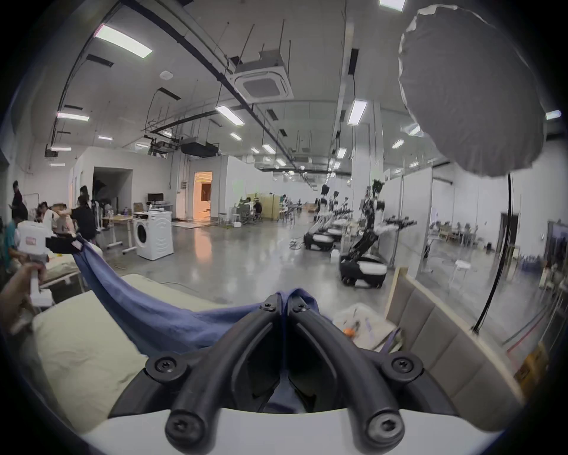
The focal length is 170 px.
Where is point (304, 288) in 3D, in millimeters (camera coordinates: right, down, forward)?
(281, 810, 2161)

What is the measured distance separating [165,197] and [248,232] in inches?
189.13

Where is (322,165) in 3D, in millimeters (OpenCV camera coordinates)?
(1896, -3055, 7706)

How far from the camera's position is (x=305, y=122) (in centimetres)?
631.5

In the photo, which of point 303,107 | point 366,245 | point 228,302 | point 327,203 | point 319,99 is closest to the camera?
point 228,302

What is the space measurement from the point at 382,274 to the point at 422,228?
2.840 feet

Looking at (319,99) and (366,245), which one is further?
(319,99)

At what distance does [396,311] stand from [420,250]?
5.946 feet

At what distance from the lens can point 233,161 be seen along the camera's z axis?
22.437ft

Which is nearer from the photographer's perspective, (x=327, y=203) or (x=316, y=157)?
(x=327, y=203)

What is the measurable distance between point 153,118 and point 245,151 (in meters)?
4.973

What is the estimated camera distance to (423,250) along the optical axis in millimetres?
1774

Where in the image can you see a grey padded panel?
(437, 338)

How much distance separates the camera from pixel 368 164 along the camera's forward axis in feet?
16.705

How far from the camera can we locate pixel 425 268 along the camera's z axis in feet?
9.038

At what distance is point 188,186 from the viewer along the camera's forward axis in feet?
23.453

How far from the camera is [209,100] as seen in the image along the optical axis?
4726mm

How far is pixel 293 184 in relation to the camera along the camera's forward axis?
7422 millimetres

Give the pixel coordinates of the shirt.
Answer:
(146, 311)
